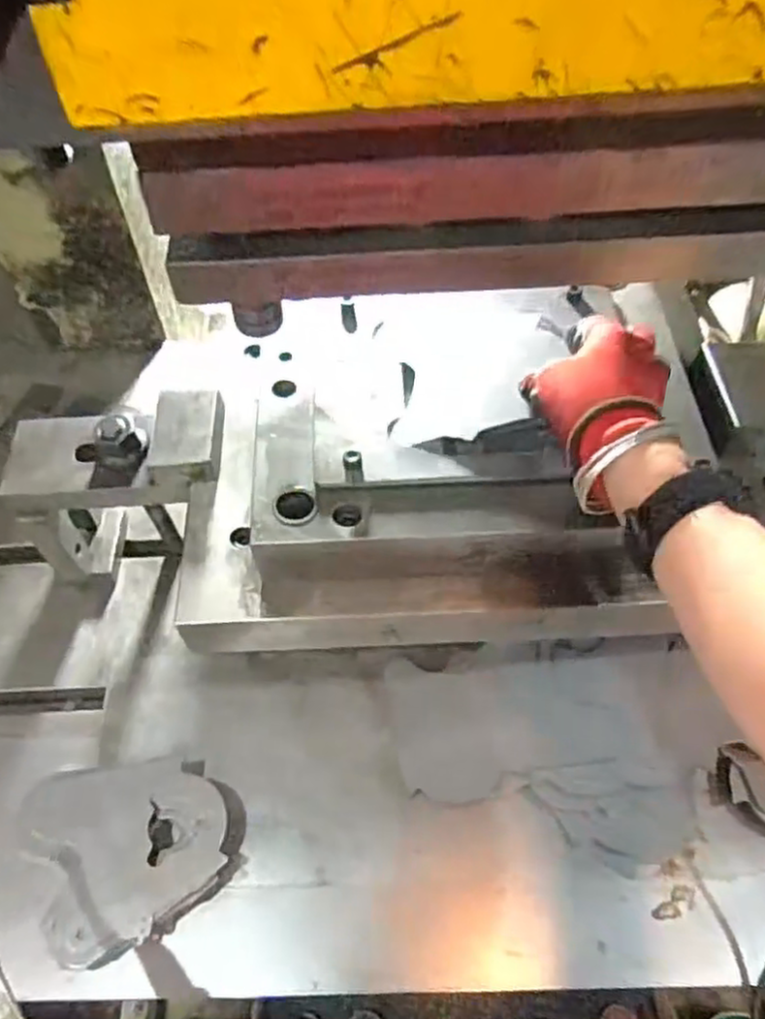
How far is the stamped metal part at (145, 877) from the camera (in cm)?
55.2
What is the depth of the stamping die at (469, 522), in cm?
55.0
